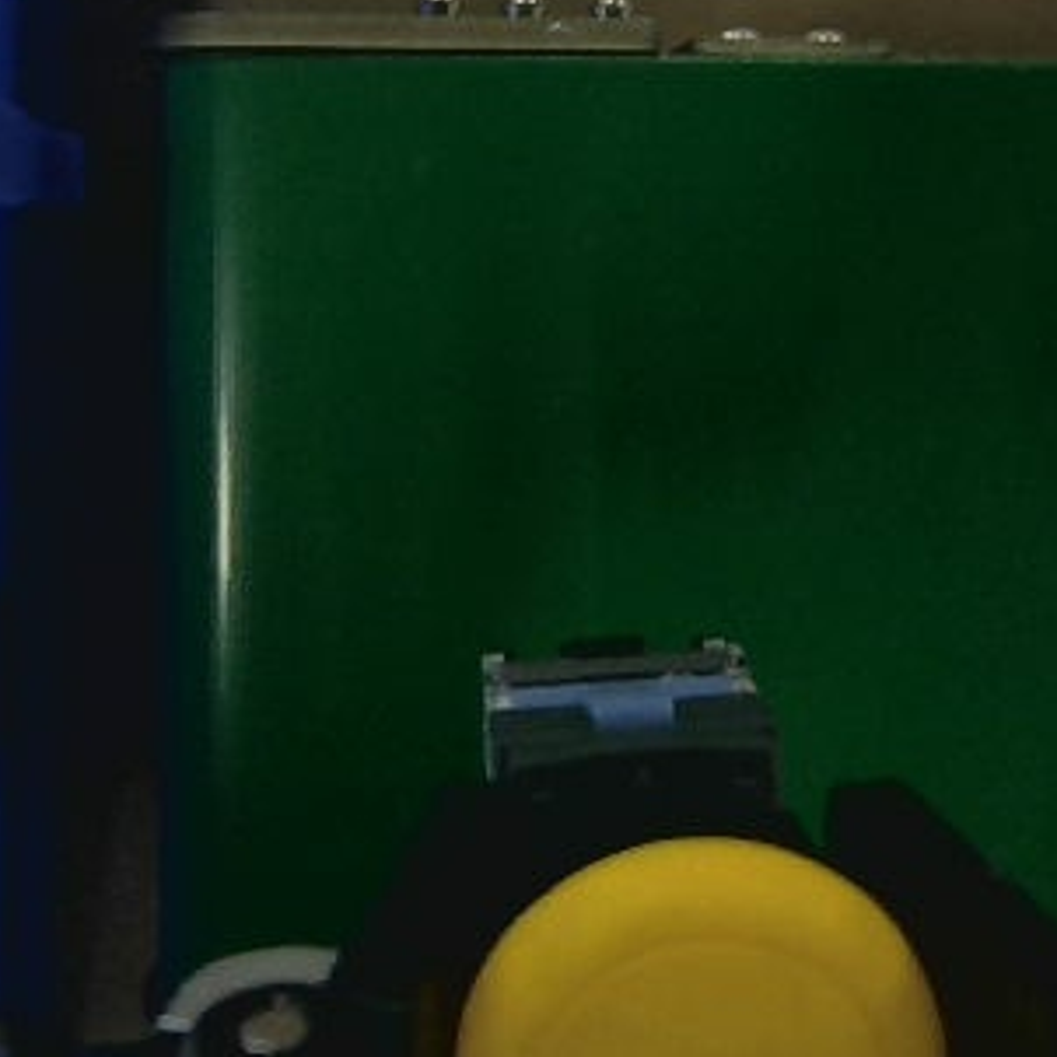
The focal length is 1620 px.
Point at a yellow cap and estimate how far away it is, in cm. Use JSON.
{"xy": [698, 981], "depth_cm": 11.9}
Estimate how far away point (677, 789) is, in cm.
15.3
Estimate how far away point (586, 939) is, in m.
0.119
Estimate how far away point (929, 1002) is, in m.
0.122
